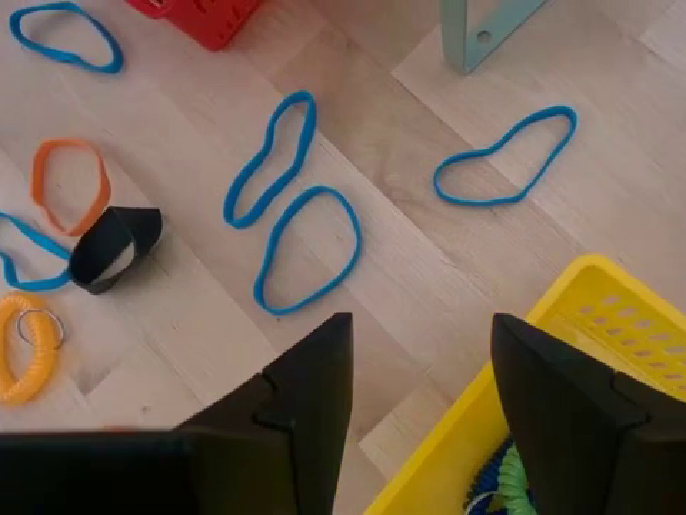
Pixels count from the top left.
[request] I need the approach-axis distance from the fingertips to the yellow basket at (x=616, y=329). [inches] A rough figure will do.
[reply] 3
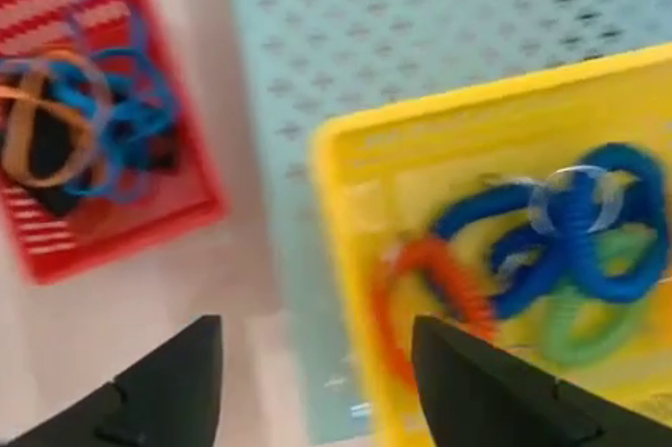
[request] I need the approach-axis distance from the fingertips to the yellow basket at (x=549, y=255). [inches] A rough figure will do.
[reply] 3
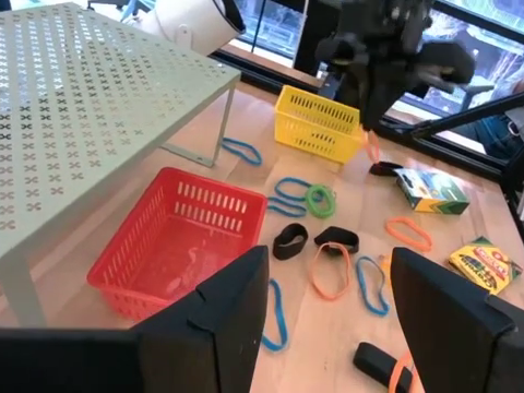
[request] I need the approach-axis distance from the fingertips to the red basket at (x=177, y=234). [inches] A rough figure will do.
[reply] 10
